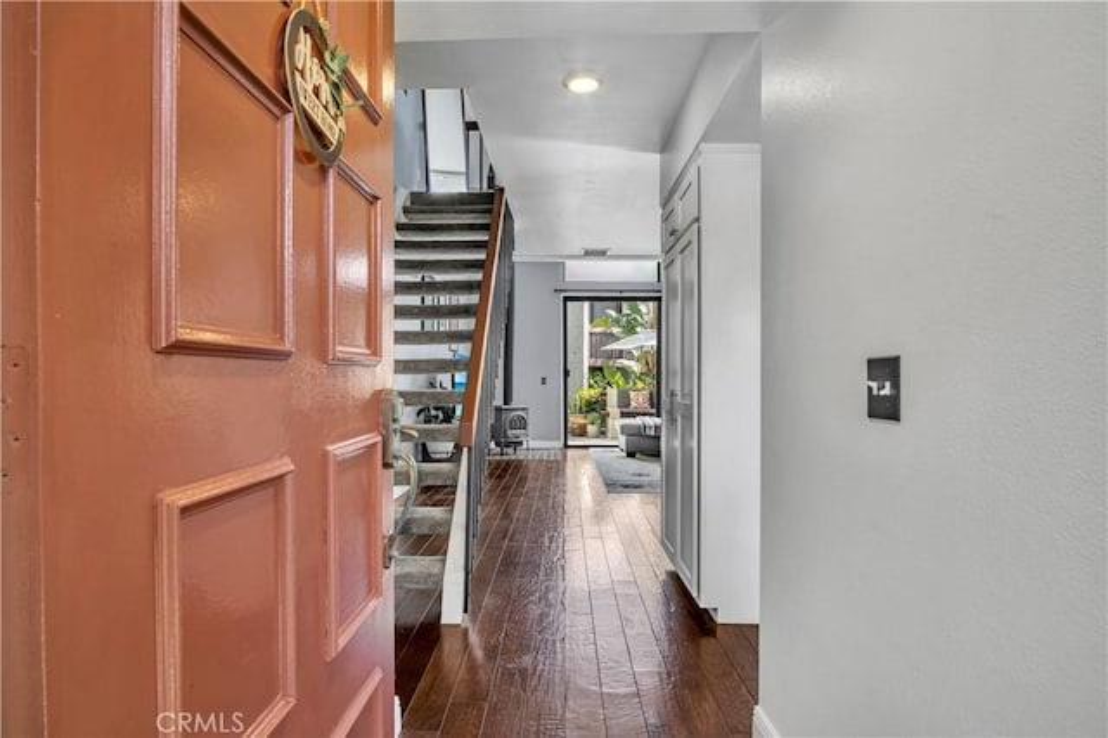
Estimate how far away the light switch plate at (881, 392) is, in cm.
110.5
